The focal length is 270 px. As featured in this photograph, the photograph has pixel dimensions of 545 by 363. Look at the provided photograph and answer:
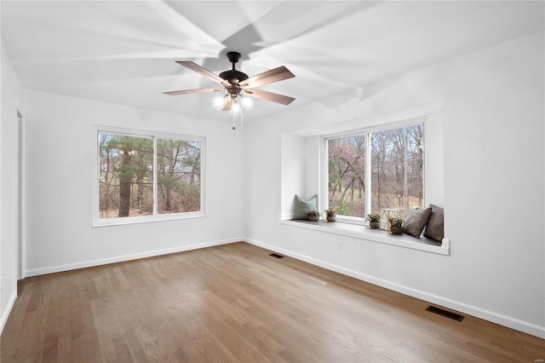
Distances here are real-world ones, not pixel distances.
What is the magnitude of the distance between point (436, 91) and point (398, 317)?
88.7 inches

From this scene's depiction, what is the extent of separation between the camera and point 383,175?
402 centimetres

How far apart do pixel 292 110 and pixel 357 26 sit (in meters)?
2.36

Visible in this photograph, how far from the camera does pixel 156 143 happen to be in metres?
4.63

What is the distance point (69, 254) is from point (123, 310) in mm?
1831

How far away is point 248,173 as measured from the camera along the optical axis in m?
5.46

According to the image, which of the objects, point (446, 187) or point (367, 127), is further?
point (367, 127)

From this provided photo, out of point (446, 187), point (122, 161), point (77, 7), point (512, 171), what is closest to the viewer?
point (77, 7)

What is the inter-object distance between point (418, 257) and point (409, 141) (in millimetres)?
1614

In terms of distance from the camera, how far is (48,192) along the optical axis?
3660mm

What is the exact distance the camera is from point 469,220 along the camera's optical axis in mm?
2551

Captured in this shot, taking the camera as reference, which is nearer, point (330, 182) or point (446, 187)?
point (446, 187)

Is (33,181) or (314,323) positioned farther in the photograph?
(33,181)

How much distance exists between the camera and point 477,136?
8.25 feet

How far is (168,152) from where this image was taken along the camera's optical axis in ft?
15.8

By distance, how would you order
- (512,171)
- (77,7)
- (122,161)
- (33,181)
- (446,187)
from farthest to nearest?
1. (122,161)
2. (33,181)
3. (446,187)
4. (512,171)
5. (77,7)

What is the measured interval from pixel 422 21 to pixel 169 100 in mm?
3313

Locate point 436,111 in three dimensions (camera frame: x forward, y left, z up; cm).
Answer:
(319, -194, 83)

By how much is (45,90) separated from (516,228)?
5478 millimetres

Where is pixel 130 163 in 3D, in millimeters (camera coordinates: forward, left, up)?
(4414, 2318, 299)

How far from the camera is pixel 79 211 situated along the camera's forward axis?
3.86 m

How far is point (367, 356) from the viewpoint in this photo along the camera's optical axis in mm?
1927

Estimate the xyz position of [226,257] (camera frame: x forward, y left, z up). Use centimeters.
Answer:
(437, 74, -123)
